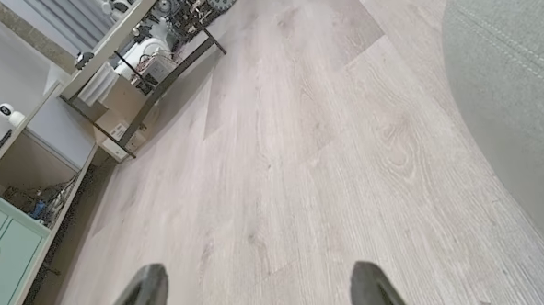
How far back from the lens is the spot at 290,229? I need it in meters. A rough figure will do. 1.0 m.
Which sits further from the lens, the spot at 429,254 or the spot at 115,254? The spot at 115,254.
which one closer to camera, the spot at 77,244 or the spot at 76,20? The spot at 77,244.
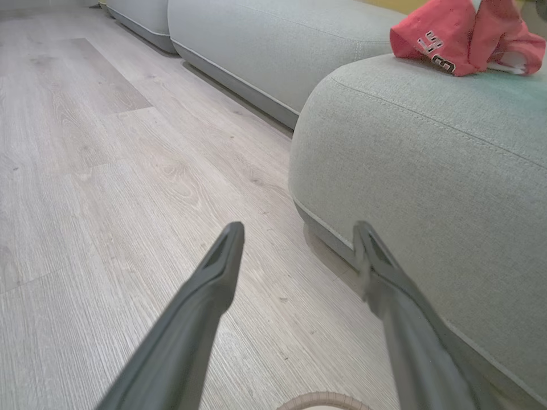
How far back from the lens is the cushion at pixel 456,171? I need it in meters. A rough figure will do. 0.3 m.
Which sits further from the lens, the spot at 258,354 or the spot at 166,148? The spot at 166,148.
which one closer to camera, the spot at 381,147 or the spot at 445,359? The spot at 445,359.
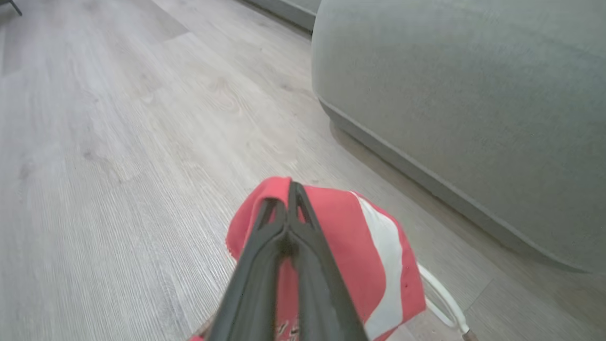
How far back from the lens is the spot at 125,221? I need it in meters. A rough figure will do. 0.5 m.
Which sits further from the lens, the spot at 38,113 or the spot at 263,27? The spot at 263,27.
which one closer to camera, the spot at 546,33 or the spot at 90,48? The spot at 546,33.
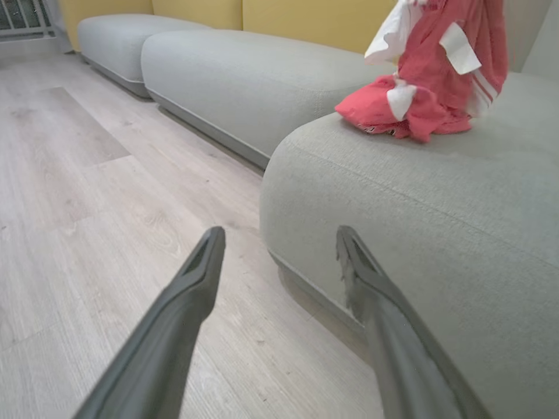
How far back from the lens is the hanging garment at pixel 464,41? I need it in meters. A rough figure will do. 0.3 m.
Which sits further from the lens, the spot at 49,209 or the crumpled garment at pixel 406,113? The spot at 49,209.
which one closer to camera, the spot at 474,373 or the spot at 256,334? The spot at 474,373.
